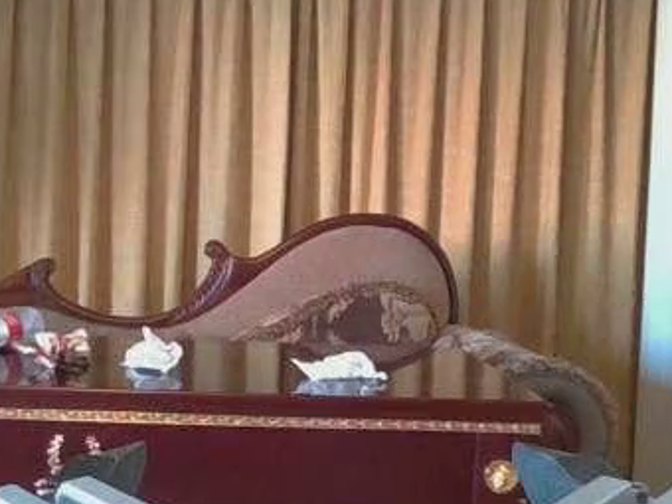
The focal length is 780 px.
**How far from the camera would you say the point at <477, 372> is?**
118.1 centimetres

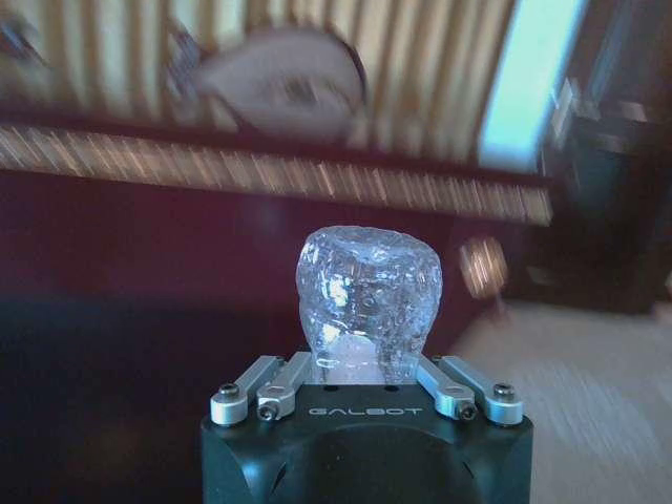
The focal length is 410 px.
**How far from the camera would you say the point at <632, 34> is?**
147.5 centimetres

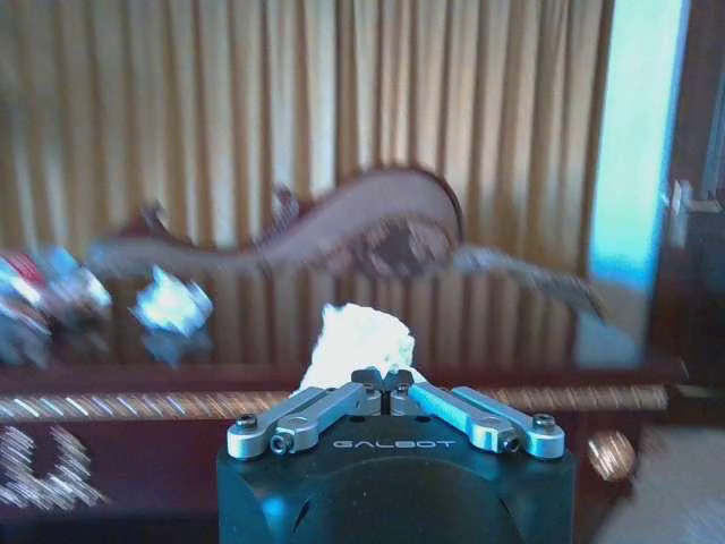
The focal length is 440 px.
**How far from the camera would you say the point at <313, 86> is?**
236.6 centimetres

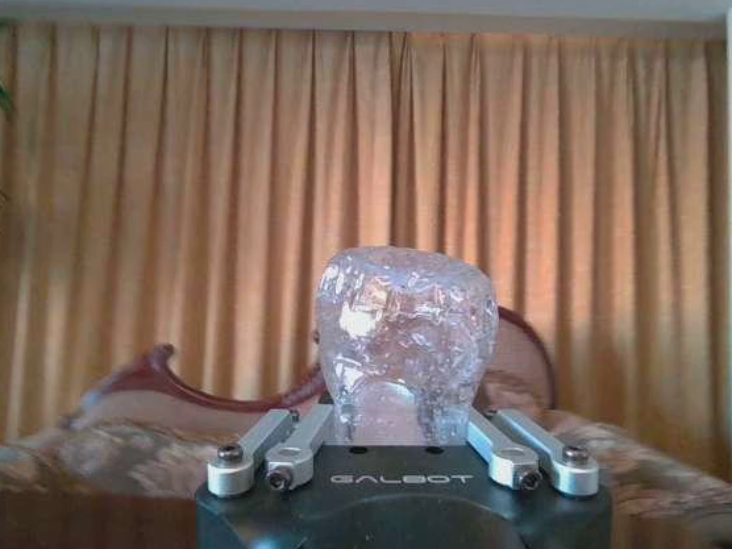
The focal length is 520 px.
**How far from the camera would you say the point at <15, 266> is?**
234.6 centimetres

